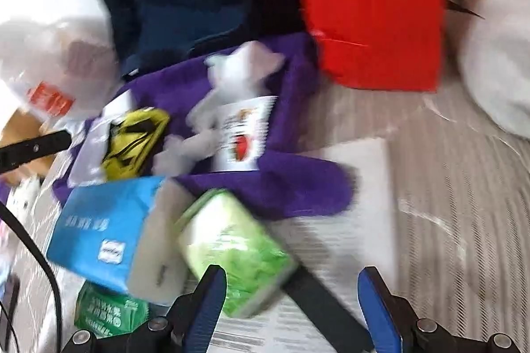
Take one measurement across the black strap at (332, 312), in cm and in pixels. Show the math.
Actual size ≈ 2.2 cm
Edge pixels: (314, 327), (343, 304)
Apparent size = sqrt((343 - 314)^2 + (327 - 304)^2) = 37 px
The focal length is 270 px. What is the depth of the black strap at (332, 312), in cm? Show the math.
Depth = focal length * actual size / apparent size = 270 * 2.2 / 37 = 16.1 cm
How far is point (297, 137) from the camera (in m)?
0.218
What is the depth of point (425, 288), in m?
0.145
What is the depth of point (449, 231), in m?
0.159
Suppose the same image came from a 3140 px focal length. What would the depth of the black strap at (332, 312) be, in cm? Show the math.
Depth = focal length * actual size / apparent size = 3140 * 2.2 / 37 = 186.7 cm
